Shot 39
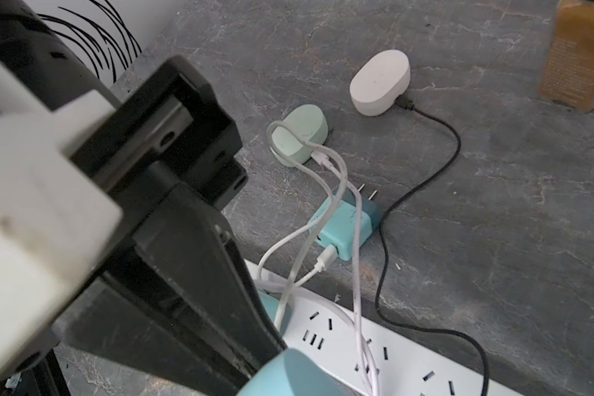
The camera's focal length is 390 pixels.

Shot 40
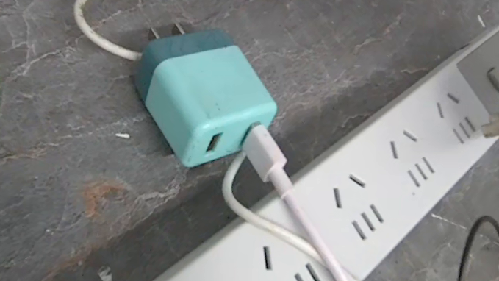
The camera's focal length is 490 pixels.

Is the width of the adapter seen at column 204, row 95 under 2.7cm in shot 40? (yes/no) No.
